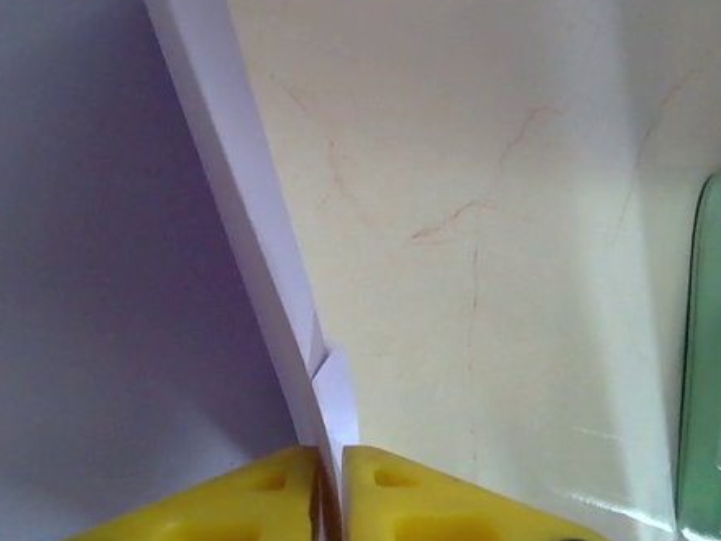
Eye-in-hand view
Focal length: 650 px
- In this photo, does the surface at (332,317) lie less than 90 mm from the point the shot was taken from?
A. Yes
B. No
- B
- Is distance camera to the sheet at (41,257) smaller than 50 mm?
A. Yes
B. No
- B
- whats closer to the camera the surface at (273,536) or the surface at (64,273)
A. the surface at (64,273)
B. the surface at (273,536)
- B
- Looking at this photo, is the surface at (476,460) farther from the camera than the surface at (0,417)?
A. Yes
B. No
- A
